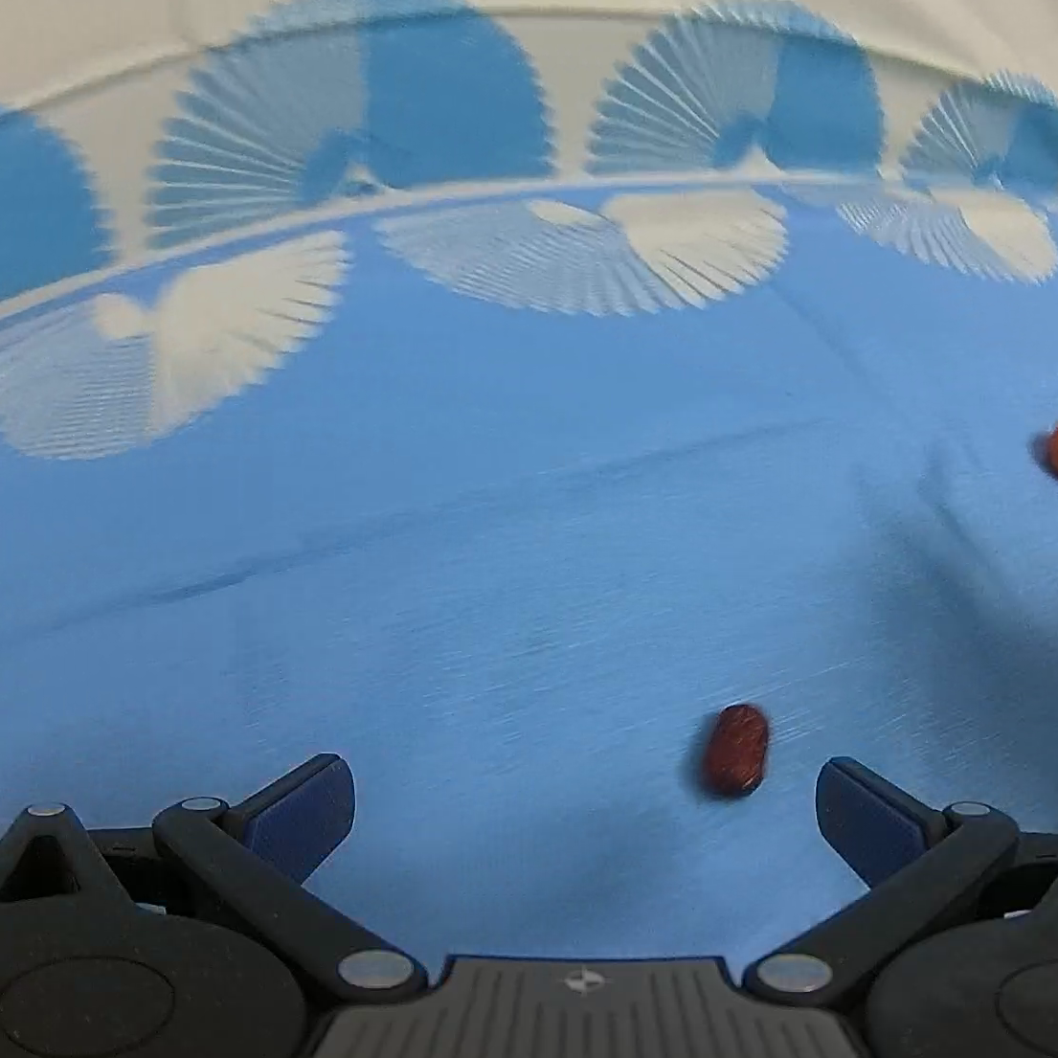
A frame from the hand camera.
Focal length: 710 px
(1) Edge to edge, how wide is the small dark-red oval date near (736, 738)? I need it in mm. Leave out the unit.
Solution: 20
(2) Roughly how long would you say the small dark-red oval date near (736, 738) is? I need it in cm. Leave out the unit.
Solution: 3.1
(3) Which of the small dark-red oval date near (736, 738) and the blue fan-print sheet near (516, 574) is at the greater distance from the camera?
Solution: blue fan-print sheet
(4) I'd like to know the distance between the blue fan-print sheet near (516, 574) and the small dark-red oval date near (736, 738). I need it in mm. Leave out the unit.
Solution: 106
